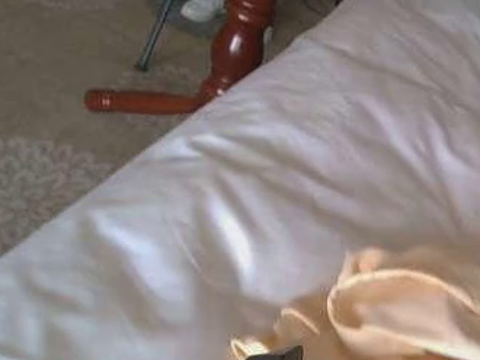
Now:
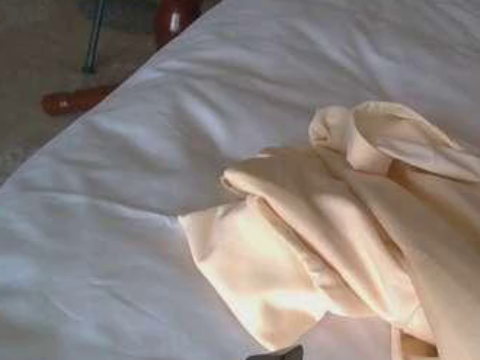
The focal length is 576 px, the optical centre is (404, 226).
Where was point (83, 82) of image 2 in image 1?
[133, 79]
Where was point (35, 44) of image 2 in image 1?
[94, 31]
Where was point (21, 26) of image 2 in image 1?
[84, 11]
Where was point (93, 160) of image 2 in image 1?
[71, 292]
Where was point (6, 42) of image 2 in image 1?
[66, 25]
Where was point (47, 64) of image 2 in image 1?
[101, 55]
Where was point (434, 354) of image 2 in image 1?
out of view
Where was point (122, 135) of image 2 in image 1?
[121, 250]
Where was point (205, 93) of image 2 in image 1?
[240, 194]
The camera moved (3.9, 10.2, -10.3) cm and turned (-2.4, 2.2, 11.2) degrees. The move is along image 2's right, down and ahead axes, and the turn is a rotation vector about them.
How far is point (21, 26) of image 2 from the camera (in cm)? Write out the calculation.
Same point in image 1: (84, 11)
Lens distortion: too large to triangulate
Depth by eye ≈ 177.3 cm
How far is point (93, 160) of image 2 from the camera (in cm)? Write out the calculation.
Same point in image 1: (71, 292)
Lens distortion: small
Corrected for the turn = (71, 292) rotated by (2.4, -2.2, -11.2) degrees = (60, 336)
Shift in y = 336 − 160 = 176 px
Pixels from centre = 336 − 226 = 110 px
Depth = (focal length × move down − pixels from centre × move ahead) / shift = (576 × 10.2 − 110 × (-10.3)) / 176 = (5875.2 − (-1133)) / 176 = 7008.2 / 176 = 39.8 cm
